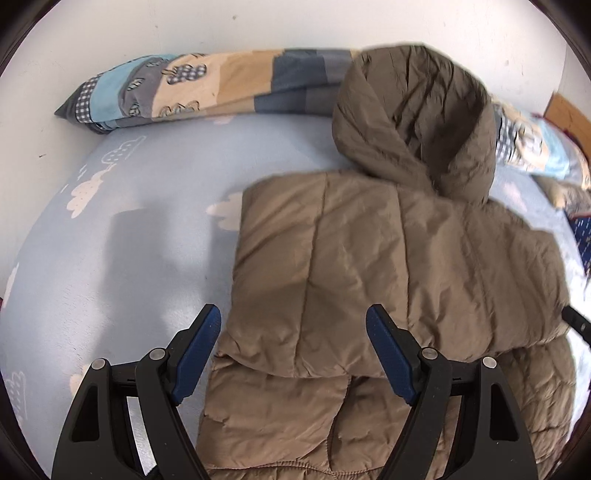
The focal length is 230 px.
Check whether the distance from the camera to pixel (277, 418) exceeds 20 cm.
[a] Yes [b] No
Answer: [b] No
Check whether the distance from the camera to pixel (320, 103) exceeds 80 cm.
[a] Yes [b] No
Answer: [b] No
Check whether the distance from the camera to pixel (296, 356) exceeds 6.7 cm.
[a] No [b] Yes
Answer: [b] Yes
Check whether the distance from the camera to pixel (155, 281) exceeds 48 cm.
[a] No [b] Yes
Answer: [a] No
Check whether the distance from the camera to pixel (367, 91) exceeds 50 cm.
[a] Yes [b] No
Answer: [b] No
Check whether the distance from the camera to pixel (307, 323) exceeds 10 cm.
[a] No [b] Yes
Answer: [b] Yes
